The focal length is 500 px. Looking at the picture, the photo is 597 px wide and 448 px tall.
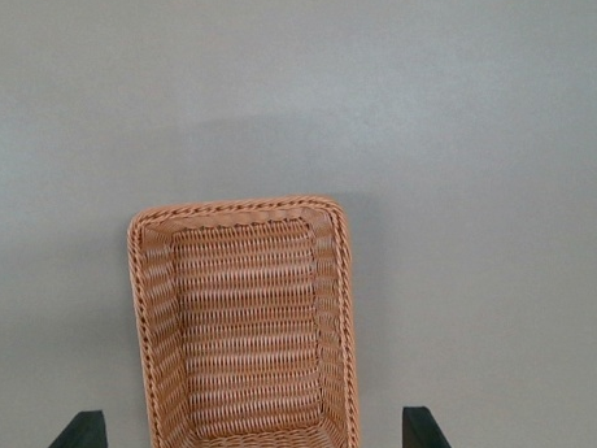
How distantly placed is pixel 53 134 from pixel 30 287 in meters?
0.19

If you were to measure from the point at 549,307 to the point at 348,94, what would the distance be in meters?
0.36

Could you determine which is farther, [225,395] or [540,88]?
[225,395]

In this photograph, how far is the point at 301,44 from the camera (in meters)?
0.58

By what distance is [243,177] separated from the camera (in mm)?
600

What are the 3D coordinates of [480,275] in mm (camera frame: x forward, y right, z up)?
(622, 225, -64)

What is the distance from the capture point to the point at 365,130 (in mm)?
596

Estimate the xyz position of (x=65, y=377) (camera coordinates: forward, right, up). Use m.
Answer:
(0.626, -0.297, -0.195)

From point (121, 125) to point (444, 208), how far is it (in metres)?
0.40

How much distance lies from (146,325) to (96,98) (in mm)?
271

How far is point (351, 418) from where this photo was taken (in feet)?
1.94

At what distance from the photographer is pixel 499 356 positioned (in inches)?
25.06

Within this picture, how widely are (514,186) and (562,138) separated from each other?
79mm

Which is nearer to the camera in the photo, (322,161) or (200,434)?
(322,161)

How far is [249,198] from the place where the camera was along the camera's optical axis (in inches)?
23.78

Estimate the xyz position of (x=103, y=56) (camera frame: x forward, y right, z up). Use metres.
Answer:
(0.578, -0.226, 0.194)

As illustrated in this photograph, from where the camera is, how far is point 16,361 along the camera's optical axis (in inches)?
24.48

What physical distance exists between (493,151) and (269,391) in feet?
1.33

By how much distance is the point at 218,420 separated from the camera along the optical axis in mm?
642

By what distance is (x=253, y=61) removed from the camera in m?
0.58

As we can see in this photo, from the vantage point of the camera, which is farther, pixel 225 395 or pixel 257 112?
pixel 225 395
